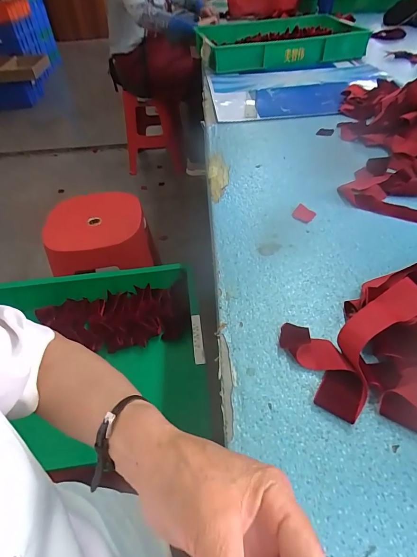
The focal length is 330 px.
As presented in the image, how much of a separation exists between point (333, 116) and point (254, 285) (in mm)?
606

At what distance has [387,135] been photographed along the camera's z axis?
0.68 meters

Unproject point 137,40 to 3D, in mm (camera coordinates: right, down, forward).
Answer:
(-342, -1140, 1581)

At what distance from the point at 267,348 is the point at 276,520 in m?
0.20

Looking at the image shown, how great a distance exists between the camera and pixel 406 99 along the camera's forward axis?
0.70 m

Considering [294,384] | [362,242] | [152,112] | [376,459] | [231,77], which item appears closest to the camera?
[376,459]

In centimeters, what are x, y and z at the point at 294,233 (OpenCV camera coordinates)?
(13.3, -7.0, 50.7)

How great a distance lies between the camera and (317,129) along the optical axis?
775 millimetres

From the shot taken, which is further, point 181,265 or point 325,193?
point 181,265

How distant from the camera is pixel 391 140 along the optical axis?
2.182 feet

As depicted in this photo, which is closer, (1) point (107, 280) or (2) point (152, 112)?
(1) point (107, 280)

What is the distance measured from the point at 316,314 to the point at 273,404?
0.13 meters

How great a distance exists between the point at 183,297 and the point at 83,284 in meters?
0.22

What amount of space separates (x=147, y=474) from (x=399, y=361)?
0.27 meters

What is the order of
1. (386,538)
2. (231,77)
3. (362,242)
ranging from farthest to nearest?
(231,77)
(362,242)
(386,538)

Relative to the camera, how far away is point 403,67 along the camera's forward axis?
109.2 cm

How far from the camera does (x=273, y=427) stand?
30.6 centimetres

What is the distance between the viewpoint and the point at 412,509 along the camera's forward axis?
0.847ft

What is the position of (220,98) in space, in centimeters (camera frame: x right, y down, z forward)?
(3.5, -52.5, 96.2)

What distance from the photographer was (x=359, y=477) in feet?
0.90

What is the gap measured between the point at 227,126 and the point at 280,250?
0.46 meters

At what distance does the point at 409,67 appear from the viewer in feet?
3.56

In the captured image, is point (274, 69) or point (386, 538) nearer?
point (386, 538)
